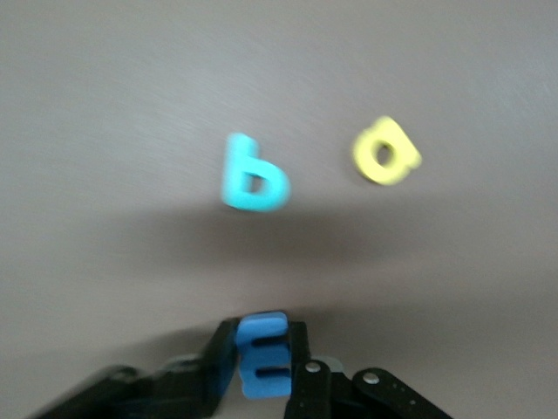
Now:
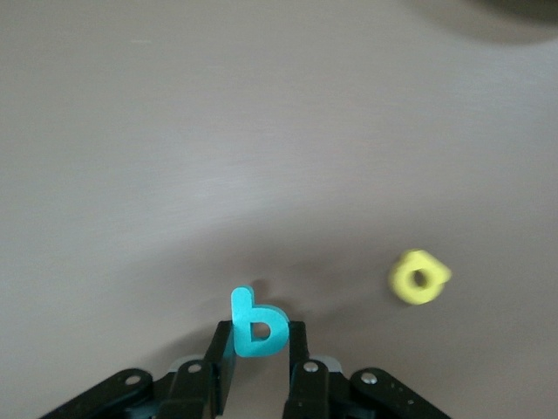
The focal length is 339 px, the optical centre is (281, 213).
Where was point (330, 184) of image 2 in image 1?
[310, 13]
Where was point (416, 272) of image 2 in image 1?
[381, 149]
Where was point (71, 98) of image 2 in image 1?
out of view
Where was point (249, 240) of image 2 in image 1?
[195, 52]
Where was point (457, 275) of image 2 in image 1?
[427, 167]
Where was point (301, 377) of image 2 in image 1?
on the gripper
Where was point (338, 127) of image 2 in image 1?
out of view
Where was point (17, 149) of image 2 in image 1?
out of view
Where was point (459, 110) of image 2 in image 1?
out of view
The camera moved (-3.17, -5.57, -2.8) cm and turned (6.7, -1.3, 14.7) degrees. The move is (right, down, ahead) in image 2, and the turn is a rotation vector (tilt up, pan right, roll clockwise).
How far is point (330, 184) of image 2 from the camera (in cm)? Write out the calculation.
Match in image 1: (310, 13)
Lens distortion: small
Corrected for the turn = (310, 13) rotated by (-6.7, 1.3, -14.7) degrees = (272, 61)
Parallax in y = 61 - 184 = -123 px
Pixels from centre = 61 - 213 = -152 px
Depth = (focal length * move down - pixels from centre * move ahead) / parallax = (339 * (-5.57) - (-152) * (-2.8)) / (-123) = (-1888.23 - 425.6) / (-123) = -2313.83 / (-123) = 18.8 cm
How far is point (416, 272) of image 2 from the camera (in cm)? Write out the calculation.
Match in image 1: (381, 149)
Lens distortion: small
Corrected for the turn = (381, 149) rotated by (-6.7, 1.3, -14.7) degrees = (373, 165)
Parallax in y = 165 - 272 = -107 px
Pixels from centre = 165 - 213 = -48 px
Depth = (focal length * move down - pixels from centre * move ahead) / parallax = (339 * (-5.57) - (-48) * (-2.8)) / (-107) = (-1888.23 - 134.4) / (-107) = -2022.63 / (-107) = 18.9 cm
